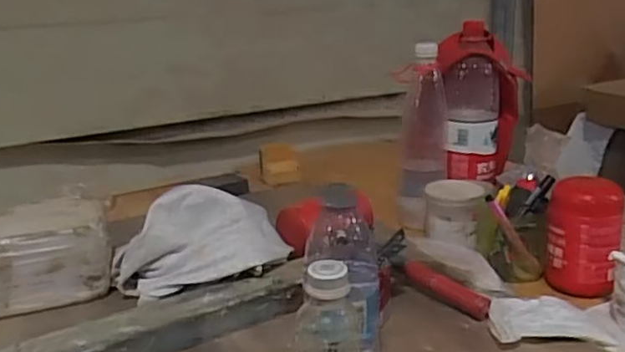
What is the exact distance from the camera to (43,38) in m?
1.13

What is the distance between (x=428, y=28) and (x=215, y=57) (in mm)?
604

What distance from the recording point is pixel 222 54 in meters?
1.37

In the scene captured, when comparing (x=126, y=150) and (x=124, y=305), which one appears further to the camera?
(x=126, y=150)

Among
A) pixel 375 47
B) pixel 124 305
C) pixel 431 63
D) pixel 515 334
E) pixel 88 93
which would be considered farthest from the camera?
pixel 375 47

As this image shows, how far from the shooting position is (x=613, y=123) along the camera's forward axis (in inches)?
59.58

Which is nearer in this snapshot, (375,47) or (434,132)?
(434,132)

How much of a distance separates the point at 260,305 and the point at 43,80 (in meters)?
0.71

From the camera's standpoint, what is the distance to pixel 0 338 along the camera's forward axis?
743 millimetres

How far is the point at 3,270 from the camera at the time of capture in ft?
2.38

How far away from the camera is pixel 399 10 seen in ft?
5.02

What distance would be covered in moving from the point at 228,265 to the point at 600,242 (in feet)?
1.45

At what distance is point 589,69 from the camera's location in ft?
6.12

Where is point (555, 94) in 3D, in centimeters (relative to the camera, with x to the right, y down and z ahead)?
(69.4, -23.5, 176.0)

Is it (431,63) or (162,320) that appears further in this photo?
(431,63)

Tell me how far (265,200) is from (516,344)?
604 mm

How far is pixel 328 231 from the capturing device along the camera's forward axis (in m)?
0.59

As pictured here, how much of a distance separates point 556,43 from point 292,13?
82.0cm

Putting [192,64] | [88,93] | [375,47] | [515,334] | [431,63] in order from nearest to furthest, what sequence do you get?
[515,334], [431,63], [88,93], [192,64], [375,47]

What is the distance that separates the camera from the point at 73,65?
118.4cm

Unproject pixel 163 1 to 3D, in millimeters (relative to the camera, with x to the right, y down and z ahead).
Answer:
(-296, -347, 1228)

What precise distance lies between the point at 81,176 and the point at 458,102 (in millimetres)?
720

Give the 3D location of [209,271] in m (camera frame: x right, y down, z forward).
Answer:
(-0.119, 0.109, 0.721)
